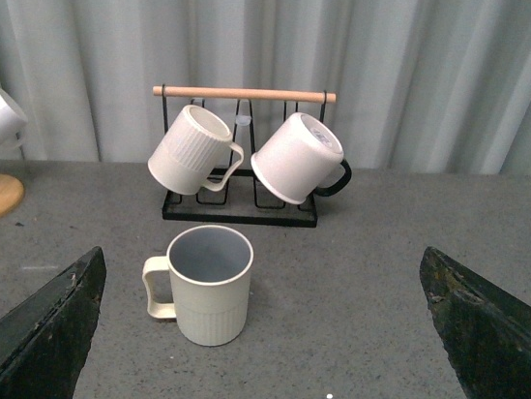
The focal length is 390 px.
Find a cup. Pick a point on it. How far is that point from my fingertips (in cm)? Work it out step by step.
Where the fingertips would meet: at (254, 257), depth ≈ 10.0 cm
Cup: at (207, 284), depth ≈ 34.0 cm
Forward = object depth - fingertip depth = 34.0 - 10.0 = 24.0 cm
Right of the fingertips ≈ -2.3 cm
Down from the fingertips ≈ 7.7 cm
Distance = sqrt(forward^2 + right^2 + down^2) = sqrt(24.0^2 + (-2.3)^2 + 7.7^2) = 25.3 cm
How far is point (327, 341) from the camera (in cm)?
39.6
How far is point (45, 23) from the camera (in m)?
0.571
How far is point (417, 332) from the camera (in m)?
0.406
